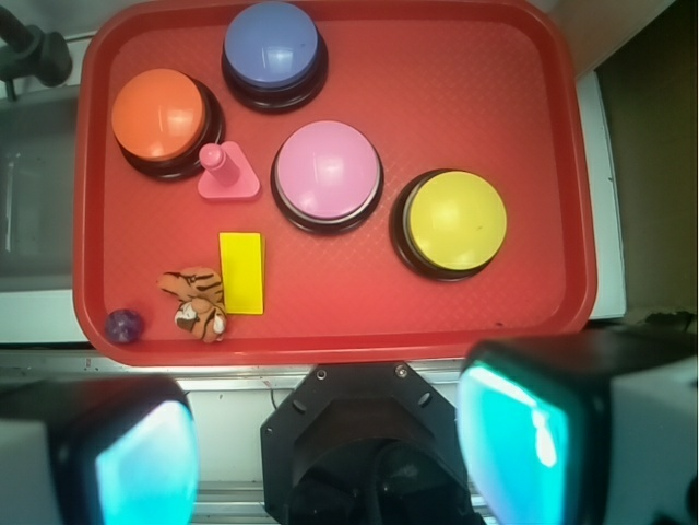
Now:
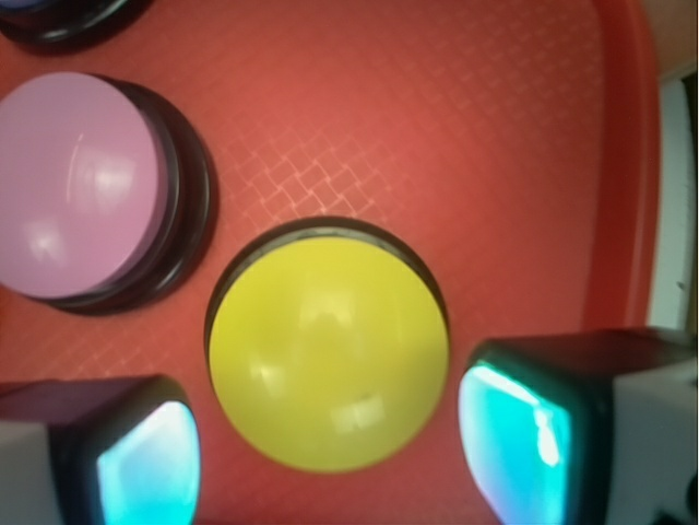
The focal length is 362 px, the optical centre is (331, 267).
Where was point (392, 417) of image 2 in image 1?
[491, 238]
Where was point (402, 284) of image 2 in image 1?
[483, 185]
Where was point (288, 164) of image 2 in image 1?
[410, 151]
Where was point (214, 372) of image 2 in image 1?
[416, 234]
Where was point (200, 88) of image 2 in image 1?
[360, 122]
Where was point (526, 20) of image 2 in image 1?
[505, 62]
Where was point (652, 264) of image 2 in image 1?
[588, 164]
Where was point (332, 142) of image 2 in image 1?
[428, 138]
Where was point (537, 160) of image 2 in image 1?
[524, 129]
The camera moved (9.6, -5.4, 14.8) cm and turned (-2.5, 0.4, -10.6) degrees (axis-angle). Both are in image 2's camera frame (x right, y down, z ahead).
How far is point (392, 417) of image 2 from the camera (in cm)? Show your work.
Match in image 1: (491, 238)
Lens distortion: small
Corrected for the turn = (491, 238) rotated by (2.5, -0.4, 10.6) degrees = (492, 252)
Shift in y = 252 - 417 = -165 px
Pixels from centre = 252 - 267 = -15 px
Depth = (focal length * move down - pixels from centre * move ahead) / shift = (362 * (-5.4) - (-15) * 14.8) / (-165) = (-1954.8 - (-222)) / (-165) = -1732.8 / (-165) = 10.5 cm
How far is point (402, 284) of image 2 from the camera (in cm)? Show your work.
Match in image 1: (483, 185)
Lens distortion: small
Corrected for the turn = (483, 185) rotated by (2.5, -0.4, 10.6) degrees = (495, 198)
Shift in x = 495 - 402 = 93 px
Pixels from centre = 495 - 331 = 164 px
Depth = (focal length * move right - pixels from centre * move ahead) / shift = (362 * 9.6 - 164 * 14.8) / 93 = (3475.2 - 2427.2) / 93 = 1048 / 93 = 11.3 cm
